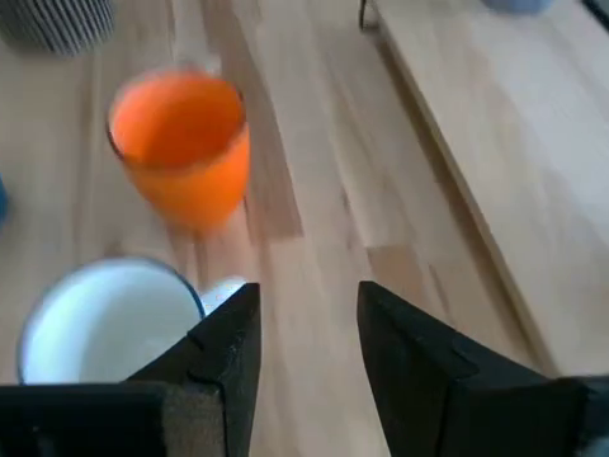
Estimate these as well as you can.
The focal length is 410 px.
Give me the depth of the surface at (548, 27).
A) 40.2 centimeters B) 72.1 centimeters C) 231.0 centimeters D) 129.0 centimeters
A) 40.2 centimeters
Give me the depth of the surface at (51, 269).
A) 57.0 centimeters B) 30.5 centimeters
B) 30.5 centimeters
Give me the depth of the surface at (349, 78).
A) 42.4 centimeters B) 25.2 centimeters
A) 42.4 centimeters
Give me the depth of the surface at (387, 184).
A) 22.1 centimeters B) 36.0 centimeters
B) 36.0 centimeters
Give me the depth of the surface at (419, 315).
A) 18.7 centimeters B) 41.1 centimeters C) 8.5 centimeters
C) 8.5 centimeters
